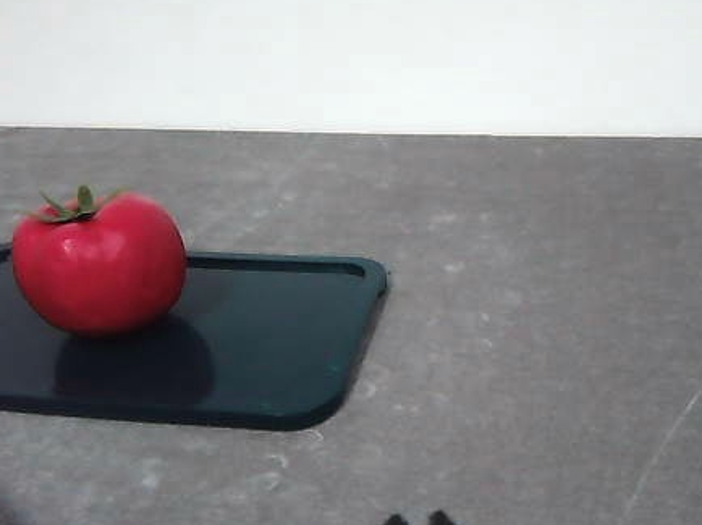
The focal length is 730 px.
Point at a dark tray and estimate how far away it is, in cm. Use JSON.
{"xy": [259, 348], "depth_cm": 38.0}
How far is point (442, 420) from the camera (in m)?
0.334
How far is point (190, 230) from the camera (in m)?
0.519
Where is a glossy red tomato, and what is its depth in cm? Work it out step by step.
Location: (97, 264)
Edges: (77, 200), (124, 331)
Apparent span = sqrt((124 - 77)**2 + (331 - 200)**2) = 139 px
True span ~ 7.0 cm
Distance = focal length * true span / apparent span = 730 * 7.0 / 139 = 36.8 cm
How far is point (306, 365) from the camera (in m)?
0.366
